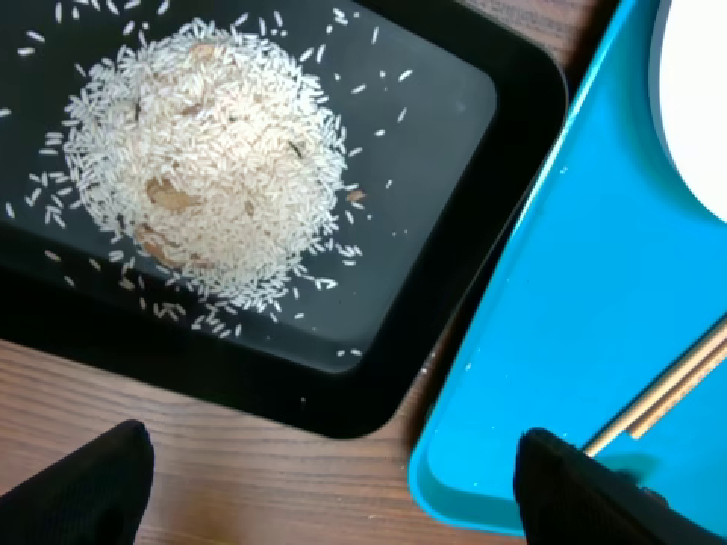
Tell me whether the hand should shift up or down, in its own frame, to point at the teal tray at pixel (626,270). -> down
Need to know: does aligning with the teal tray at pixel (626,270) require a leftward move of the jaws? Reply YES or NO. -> NO.
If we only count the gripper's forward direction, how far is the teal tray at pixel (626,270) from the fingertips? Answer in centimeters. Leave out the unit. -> 16.1
